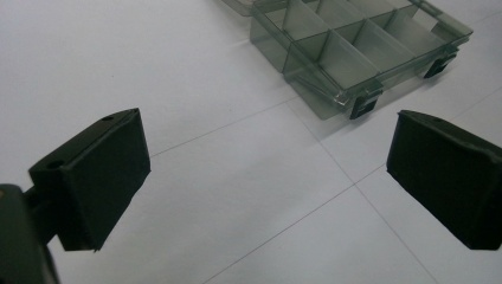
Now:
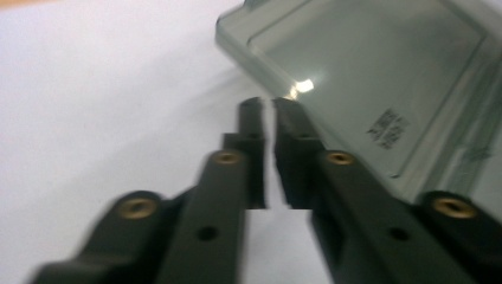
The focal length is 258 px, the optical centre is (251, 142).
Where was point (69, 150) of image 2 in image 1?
[107, 19]
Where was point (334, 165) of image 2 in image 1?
on the gripper
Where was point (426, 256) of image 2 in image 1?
on the gripper
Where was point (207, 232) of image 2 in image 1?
on the gripper
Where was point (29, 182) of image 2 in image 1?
[88, 28]
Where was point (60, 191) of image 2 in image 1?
[103, 32]
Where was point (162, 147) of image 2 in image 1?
[154, 22]
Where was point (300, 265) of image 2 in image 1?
[218, 67]
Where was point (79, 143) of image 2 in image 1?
[112, 17]
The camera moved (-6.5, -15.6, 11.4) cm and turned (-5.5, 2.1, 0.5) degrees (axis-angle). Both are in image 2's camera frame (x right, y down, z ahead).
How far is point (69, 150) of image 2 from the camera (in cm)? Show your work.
Same point in image 1: (107, 19)
Lens distortion: small
Without the rotation = (107, 19) rotated by (5.5, -2.1, -0.5) degrees = (85, -15)
Parallax in y = -15 - 150 = -165 px
Pixels from centre = -15 - 142 = -157 px
Depth = (focal length · move down - pixels from centre · move ahead) / parallax = (258 · (-15.6) - (-157) · 11.4) / (-165) = (-4024.8 - (-1789.8)) / (-165) = -2235 / (-165) = 13.5 cm
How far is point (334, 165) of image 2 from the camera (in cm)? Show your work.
Same point in image 1: it moves with the camera, so can't triangulate
Estimated depth ≈ 7.3 cm
